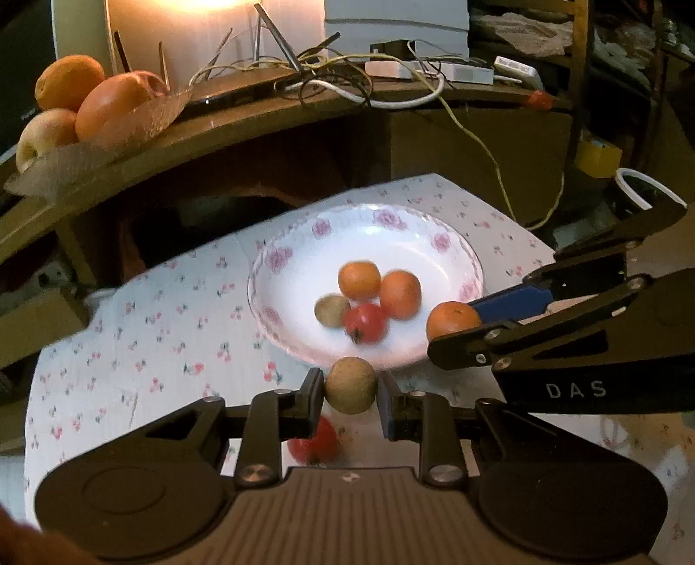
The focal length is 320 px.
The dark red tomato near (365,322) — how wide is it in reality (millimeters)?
27
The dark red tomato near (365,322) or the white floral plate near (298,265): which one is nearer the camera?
dark red tomato
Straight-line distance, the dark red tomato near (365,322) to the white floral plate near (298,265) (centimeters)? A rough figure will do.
9
